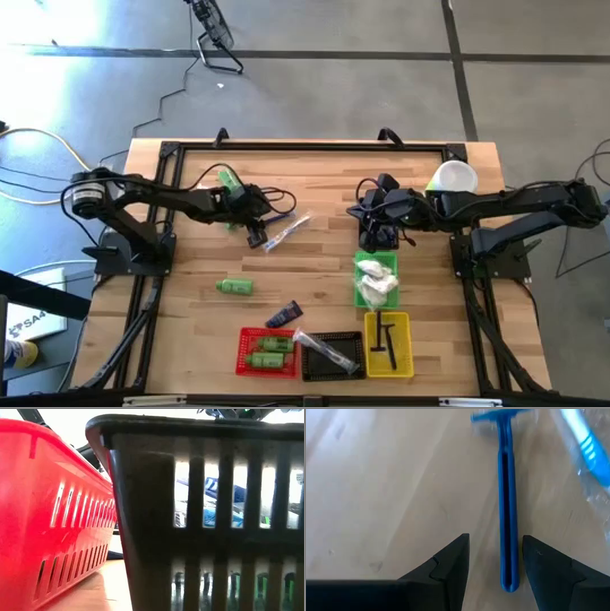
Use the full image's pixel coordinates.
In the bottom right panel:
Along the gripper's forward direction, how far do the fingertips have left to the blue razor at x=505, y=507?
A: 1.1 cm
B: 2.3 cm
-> A
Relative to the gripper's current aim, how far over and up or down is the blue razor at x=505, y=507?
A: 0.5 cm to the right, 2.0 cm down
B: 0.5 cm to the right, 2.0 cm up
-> B
